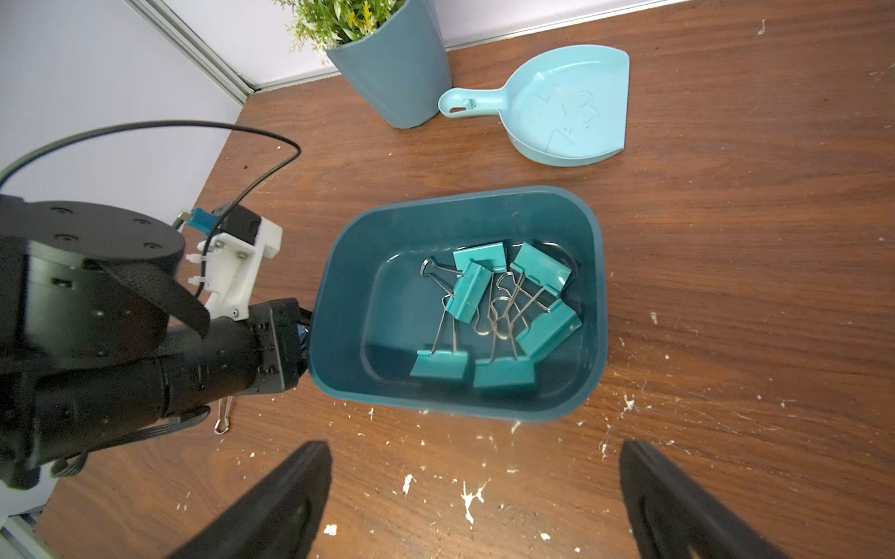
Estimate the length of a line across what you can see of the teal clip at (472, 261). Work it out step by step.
Actual size: about 5.0 cm
Edge pixels: (455, 264), (505, 256)
Size in the image = sqrt((505 - 455)^2 + (264 - 256)^2) = 51 px
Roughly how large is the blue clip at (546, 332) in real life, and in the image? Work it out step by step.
Actual size: about 5.2 cm
Edge pixels: (524, 353), (572, 309)
Size in the image = sqrt((572 - 524)^2 + (353 - 309)^2) = 65 px
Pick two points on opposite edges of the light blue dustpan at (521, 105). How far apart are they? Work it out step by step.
Actual size: about 20.7 cm
Edge pixels: (438, 105), (626, 105)
Size in the image = 626 - 438 = 188 px
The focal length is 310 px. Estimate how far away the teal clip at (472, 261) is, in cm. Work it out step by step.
Distance = focal length * actual size / size in the image = 310 * 5.0 / 51 = 30.4 cm
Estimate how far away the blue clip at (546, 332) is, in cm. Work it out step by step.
Distance = focal length * actual size / size in the image = 310 * 5.2 / 65 = 24.8 cm
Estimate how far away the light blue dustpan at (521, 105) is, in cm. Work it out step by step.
Distance = focal length * actual size / size in the image = 310 * 20.7 / 188 = 34.1 cm
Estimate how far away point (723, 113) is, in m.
0.296
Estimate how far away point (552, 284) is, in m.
0.276
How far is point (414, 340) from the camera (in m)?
0.318
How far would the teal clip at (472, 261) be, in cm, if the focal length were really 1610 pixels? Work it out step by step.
Distance = focal length * actual size / size in the image = 1610 * 5.0 / 51 = 157.8 cm
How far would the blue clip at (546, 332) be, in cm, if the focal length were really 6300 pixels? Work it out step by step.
Distance = focal length * actual size / size in the image = 6300 * 5.2 / 65 = 504.0 cm
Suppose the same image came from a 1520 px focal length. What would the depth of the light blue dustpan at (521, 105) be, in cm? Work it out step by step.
Distance = focal length * actual size / size in the image = 1520 * 20.7 / 188 = 167.4 cm
